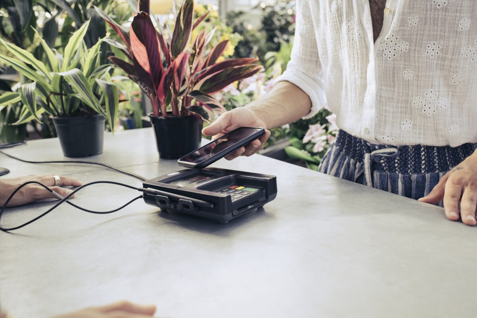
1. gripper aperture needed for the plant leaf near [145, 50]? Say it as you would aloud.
five centimetres
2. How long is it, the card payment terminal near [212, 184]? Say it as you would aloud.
twenty centimetres
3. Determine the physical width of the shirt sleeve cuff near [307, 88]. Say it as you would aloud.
eleven centimetres
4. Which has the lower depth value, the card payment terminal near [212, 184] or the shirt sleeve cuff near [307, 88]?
the card payment terminal
